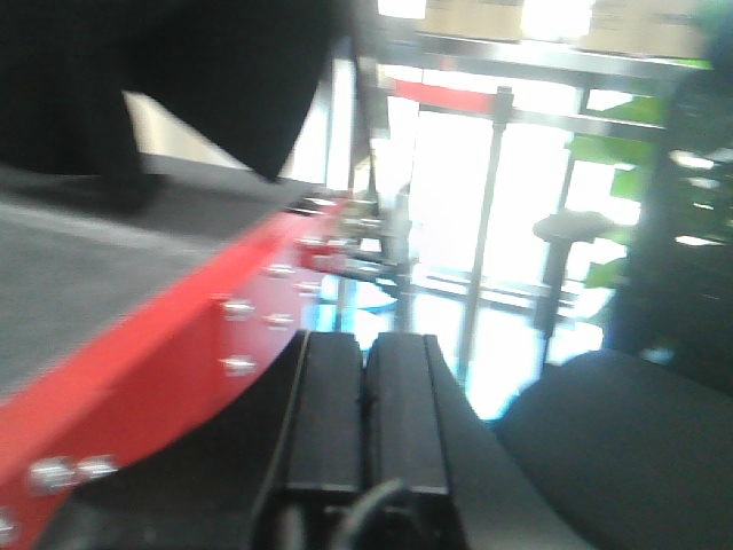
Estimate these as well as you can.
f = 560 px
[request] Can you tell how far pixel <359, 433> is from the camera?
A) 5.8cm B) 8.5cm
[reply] B) 8.5cm
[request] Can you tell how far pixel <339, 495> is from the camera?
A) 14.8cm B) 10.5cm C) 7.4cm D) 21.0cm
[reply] C) 7.4cm
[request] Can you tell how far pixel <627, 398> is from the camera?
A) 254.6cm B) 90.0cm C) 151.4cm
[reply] B) 90.0cm
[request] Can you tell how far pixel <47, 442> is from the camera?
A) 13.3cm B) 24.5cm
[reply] B) 24.5cm
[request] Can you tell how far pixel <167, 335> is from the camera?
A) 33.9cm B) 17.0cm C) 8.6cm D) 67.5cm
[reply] A) 33.9cm
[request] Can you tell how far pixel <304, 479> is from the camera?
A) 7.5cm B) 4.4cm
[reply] A) 7.5cm
